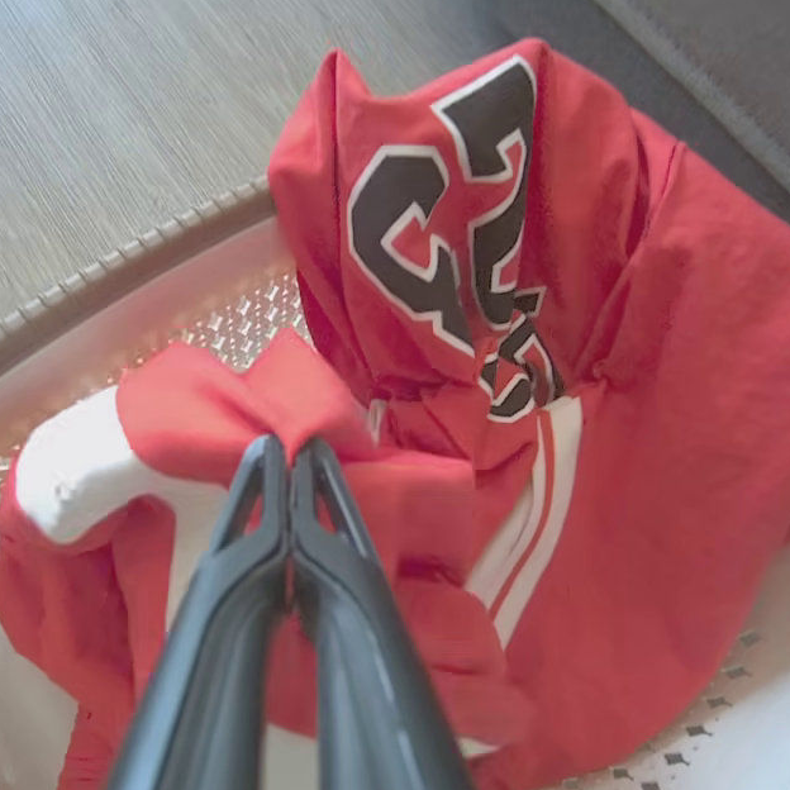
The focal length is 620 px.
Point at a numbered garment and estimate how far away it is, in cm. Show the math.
Position in the image: (555, 282)
Edges: (503, 51), (726, 650)
Apparent size = sqrt((726 - 503)^2 + (650 - 51)^2) = 639 px
True size ≈ 20.2 cm
Depth = focal length * true size / apparent size = 620 * 20.2 / 639 = 19.6 cm
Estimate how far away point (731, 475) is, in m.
0.185
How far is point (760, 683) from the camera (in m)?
0.194
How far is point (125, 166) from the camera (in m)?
0.374
